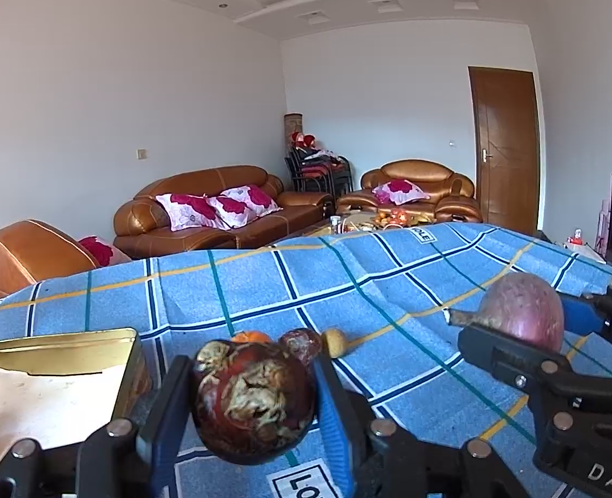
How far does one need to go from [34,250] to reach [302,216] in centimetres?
239.1

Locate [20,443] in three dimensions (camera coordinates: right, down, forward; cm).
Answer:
(-7.0, 4.8, 4.8)

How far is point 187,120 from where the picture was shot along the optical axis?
3000 mm

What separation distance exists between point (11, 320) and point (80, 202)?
235.3cm

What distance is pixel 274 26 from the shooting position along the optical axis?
3.723 meters

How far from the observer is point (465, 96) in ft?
11.611

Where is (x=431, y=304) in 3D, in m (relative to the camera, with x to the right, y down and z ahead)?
(0.149, 0.061, 0.367)

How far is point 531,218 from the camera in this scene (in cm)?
357.5

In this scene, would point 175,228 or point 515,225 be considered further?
point 515,225

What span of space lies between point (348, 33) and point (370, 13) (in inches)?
20.59

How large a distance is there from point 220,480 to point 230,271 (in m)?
0.245

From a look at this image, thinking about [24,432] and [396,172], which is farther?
[396,172]

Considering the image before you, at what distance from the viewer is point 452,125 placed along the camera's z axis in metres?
3.704

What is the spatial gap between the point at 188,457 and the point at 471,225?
1.748ft

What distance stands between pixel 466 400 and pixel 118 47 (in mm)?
3241

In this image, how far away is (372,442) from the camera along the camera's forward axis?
0.240 ft

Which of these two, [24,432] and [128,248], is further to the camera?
[128,248]

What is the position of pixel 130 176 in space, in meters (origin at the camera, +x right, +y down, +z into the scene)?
(-1.474, -0.660, 2.505)

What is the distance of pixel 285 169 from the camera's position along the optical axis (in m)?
4.445

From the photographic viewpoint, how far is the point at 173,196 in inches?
95.88

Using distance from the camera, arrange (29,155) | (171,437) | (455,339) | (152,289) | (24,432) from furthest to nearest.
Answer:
(29,155), (152,289), (455,339), (24,432), (171,437)

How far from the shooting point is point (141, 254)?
2.104 meters

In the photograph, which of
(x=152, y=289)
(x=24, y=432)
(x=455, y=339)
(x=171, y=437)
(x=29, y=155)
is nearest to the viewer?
(x=171, y=437)
